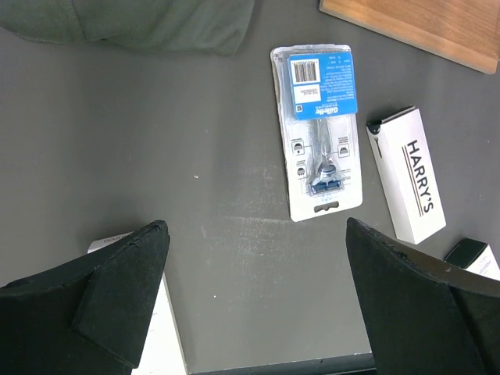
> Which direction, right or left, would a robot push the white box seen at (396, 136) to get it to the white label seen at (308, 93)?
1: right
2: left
2
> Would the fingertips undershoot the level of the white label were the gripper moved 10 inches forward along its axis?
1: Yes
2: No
2
